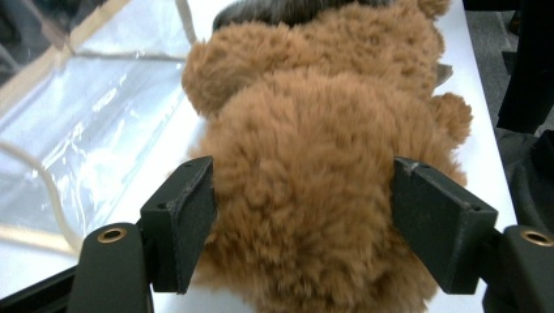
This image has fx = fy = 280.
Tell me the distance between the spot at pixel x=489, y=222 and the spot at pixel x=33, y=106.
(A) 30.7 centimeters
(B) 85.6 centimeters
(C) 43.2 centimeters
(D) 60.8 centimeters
C
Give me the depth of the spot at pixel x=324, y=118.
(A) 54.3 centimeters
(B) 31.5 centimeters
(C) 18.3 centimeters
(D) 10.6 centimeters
D
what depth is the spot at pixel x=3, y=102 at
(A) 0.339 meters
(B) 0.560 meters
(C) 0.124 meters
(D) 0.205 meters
A
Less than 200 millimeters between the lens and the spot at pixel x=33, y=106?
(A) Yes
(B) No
B
